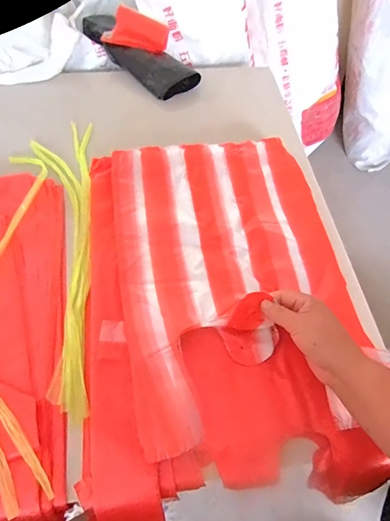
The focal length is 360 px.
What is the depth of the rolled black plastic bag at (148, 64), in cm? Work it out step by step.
Endpoints: (83, 19), (189, 90)
Real size: about 29.0 cm
Size in pixels = sqrt((189 - 83)^2 + (90 - 19)^2) = 128 px
Depth = focal length * real size / size in pixels = 360 * 29.0 / 128 = 81.6 cm
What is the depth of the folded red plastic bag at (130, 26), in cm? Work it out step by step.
Endpoints: (103, 33), (166, 47)
Real size: about 14.4 cm
Size in pixels = sqrt((166 - 103)^2 + (47 - 33)^2) = 65 px
Depth = focal length * real size / size in pixels = 360 * 14.4 / 65 = 79.8 cm
